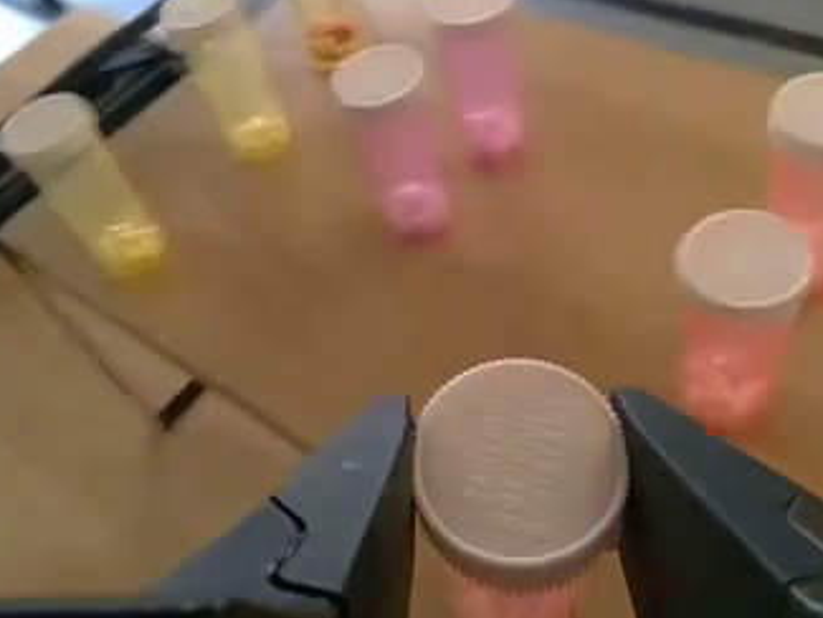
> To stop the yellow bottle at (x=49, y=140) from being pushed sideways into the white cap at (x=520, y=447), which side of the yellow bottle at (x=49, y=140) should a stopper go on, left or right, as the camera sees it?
Right.
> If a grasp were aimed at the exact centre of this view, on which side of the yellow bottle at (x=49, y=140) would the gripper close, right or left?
Right.
